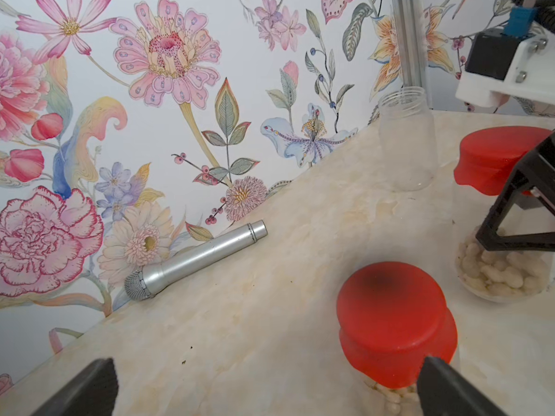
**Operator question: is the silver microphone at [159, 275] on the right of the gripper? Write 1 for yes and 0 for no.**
0

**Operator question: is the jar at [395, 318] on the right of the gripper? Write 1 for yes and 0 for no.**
1

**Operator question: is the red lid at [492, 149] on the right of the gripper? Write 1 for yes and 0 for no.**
1

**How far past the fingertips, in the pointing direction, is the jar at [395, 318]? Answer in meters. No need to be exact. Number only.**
0.07

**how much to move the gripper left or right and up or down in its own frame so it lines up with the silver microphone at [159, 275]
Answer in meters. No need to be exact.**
left by 0.17, down by 0.23

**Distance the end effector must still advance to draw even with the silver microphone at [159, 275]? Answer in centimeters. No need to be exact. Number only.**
32

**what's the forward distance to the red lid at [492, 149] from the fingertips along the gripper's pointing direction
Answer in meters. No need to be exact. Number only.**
0.16

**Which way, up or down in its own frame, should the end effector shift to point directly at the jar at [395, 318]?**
down

